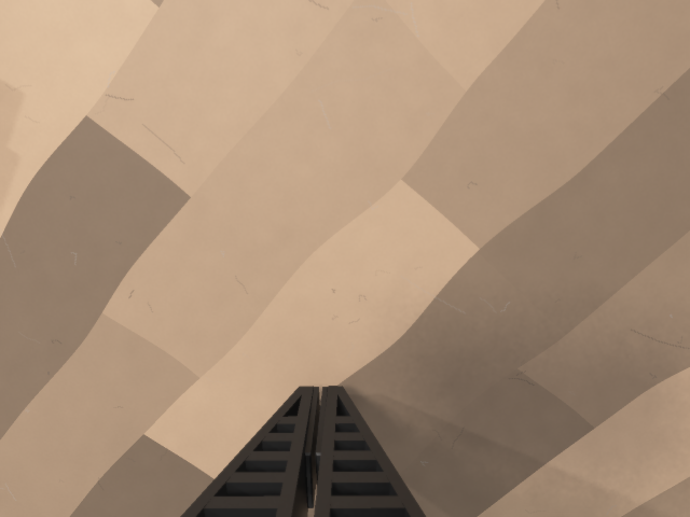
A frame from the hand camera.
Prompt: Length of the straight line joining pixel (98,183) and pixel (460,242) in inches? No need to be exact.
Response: 4 inches

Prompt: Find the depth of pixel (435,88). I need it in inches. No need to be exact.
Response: 4 inches

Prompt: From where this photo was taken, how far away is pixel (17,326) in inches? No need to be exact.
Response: 5 inches

